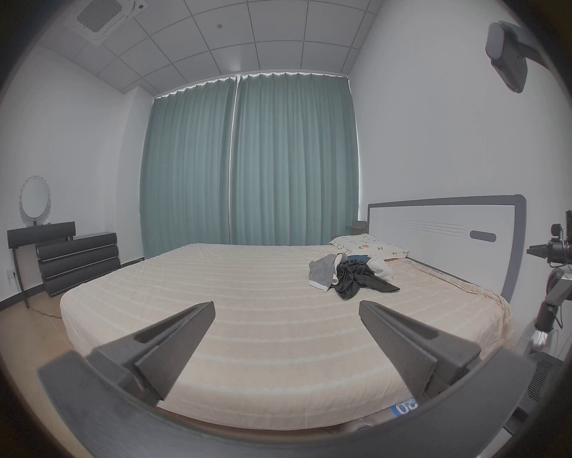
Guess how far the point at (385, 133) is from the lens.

~118.9 centimeters.

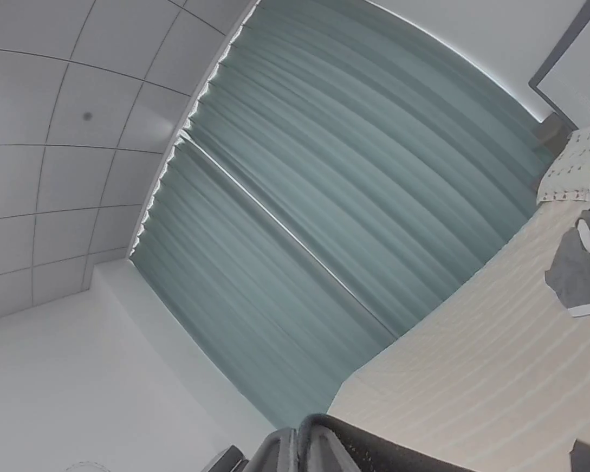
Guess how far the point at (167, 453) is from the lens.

~194.2 centimeters.

